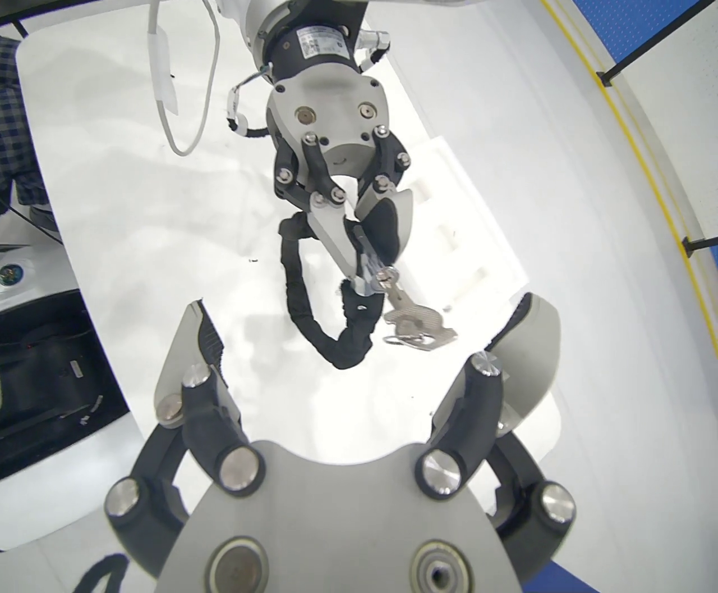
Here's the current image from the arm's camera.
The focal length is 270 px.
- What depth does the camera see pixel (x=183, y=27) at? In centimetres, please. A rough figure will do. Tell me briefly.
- Maybe 41 centimetres.
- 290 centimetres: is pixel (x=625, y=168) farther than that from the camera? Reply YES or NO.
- NO.
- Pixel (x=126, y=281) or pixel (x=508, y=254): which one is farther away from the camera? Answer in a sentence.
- Pixel (x=508, y=254) is farther.
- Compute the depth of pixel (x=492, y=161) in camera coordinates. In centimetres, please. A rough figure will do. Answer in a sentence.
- The camera is 136 centimetres from pixel (x=492, y=161).
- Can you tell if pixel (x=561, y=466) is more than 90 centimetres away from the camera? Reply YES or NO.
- YES.
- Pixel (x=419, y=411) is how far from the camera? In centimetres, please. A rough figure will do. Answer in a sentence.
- I'd estimate 42 centimetres.
